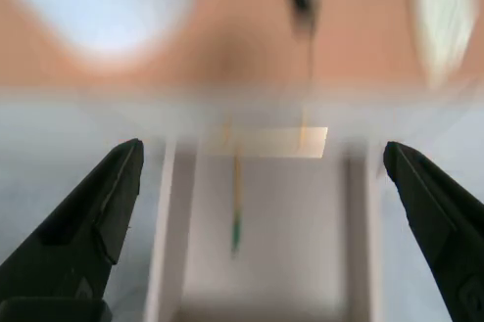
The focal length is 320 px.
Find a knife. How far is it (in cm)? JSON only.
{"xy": [445, 22], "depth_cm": 27.3}
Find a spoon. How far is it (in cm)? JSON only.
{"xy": [301, 2], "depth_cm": 29.6}
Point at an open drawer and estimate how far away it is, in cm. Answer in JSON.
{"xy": [267, 226], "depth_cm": 64.5}
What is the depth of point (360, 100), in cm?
26.8
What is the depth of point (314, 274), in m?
0.61
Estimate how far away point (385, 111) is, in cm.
28.2
